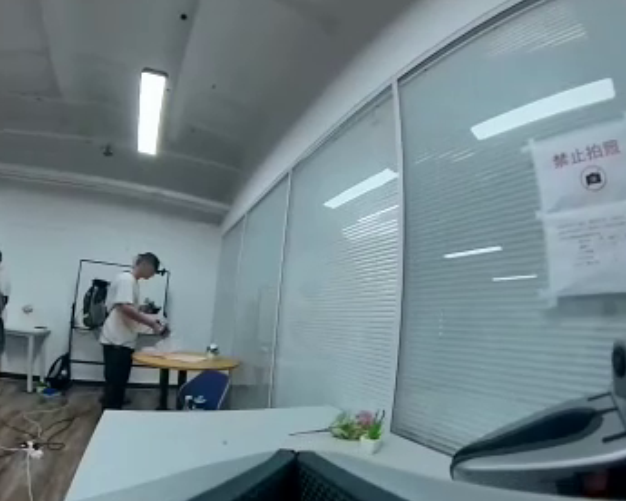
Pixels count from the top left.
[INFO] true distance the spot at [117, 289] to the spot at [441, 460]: 8.7 feet.
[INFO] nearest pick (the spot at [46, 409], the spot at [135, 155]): The spot at [46, 409].
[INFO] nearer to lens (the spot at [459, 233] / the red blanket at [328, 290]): Not in the image.
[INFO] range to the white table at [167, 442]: 1.9 feet.
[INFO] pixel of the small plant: [356, 427]
